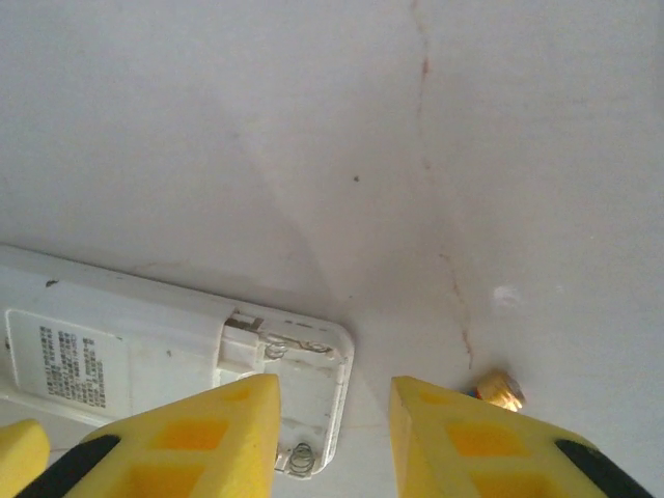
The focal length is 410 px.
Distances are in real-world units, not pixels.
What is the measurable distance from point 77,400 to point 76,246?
49 millimetres

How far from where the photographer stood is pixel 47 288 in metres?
0.120

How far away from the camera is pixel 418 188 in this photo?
10.5 cm

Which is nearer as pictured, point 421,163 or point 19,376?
point 421,163

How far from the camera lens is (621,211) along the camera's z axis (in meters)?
0.098

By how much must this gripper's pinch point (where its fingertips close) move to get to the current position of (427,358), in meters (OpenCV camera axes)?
(0.027, -0.002, 0.025)

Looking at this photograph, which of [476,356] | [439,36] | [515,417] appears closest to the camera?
[515,417]

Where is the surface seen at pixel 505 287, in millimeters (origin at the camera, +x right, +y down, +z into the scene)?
(47, 10, 109)

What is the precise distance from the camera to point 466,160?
0.101m

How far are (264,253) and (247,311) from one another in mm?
18

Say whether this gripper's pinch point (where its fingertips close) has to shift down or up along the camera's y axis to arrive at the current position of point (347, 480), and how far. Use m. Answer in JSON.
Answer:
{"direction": "down", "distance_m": 0.046}

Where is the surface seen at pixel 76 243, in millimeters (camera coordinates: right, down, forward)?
(-81, -2, 129)

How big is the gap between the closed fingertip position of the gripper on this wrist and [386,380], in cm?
3.5

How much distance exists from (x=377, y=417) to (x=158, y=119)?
110 mm

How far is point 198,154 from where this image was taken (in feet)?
0.370

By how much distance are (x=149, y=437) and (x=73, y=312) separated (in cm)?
7.1

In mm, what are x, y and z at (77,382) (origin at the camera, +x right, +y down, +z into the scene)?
(-78, 41, 124)

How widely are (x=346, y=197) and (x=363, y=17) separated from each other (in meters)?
0.043

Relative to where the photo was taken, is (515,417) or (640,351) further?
(640,351)

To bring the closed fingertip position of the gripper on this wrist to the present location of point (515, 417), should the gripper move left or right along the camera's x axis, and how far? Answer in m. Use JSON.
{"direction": "right", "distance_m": 0.031}

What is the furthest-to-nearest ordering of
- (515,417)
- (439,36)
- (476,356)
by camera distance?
(476,356) > (439,36) > (515,417)

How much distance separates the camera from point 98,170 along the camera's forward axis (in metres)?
0.120

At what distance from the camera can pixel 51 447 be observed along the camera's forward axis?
16.1 centimetres

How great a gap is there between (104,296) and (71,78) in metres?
0.062

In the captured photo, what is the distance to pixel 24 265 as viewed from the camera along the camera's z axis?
5.03 inches

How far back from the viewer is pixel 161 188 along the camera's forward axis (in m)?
0.118
